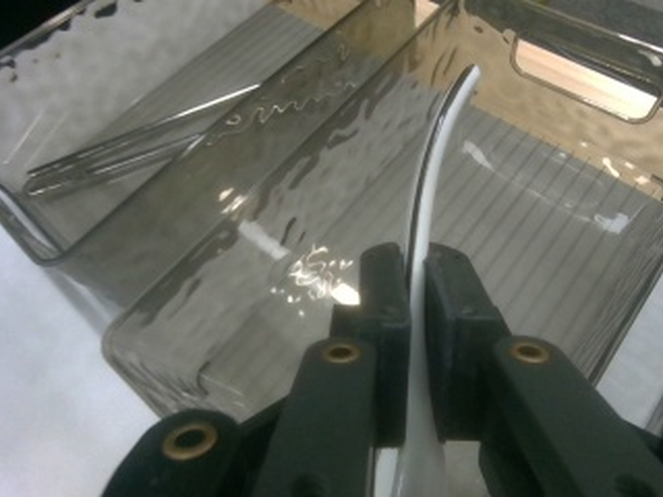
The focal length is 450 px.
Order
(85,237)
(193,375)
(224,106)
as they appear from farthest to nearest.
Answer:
1. (224,106)
2. (193,375)
3. (85,237)

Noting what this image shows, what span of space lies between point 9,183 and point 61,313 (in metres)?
0.102

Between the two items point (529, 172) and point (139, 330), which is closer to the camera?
point (139, 330)

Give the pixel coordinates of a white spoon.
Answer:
(434, 174)

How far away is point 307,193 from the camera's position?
236 mm

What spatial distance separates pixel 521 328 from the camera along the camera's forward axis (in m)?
0.223

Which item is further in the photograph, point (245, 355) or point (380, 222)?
point (380, 222)

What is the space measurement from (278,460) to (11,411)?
278 mm

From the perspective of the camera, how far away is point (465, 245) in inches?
9.89

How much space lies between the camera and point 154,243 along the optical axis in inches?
9.29

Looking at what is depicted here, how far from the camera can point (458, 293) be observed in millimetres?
79

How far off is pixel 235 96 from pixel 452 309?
0.305 m

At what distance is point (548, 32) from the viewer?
9.22 inches

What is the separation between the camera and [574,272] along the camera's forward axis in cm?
23.1

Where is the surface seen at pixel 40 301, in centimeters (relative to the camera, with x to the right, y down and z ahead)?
(-17.6, 3.2, 29.0)

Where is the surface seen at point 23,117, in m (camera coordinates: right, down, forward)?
(-0.196, -0.084, 0.305)

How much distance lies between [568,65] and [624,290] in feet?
0.426

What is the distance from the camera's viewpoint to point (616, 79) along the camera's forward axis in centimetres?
22.6
